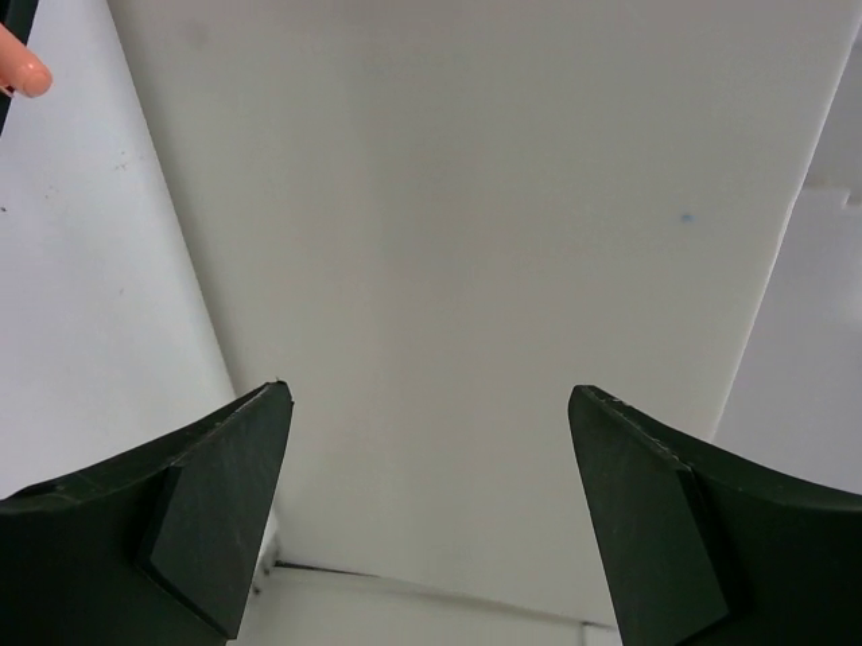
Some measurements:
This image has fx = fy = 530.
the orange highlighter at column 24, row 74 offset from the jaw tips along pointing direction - 11.7 cm
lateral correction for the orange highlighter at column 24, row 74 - 15.2 cm to the left
